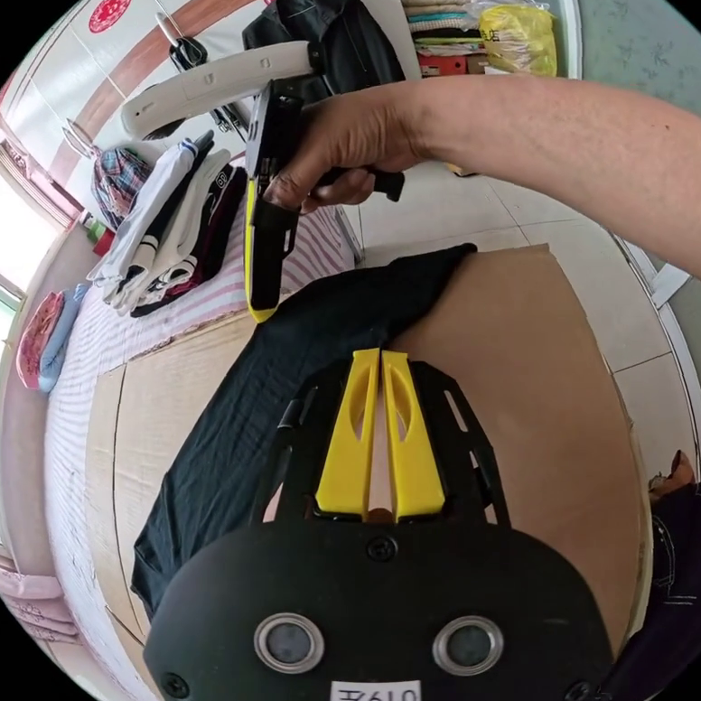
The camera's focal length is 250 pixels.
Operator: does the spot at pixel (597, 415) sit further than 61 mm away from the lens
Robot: yes
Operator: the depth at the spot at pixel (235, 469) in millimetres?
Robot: around 233 mm
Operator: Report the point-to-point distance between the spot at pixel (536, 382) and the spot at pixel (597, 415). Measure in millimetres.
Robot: around 63 mm
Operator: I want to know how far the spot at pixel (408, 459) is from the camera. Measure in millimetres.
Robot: around 72 mm
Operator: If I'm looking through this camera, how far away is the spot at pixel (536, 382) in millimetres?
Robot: around 168 mm
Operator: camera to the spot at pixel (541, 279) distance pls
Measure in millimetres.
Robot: around 196 mm
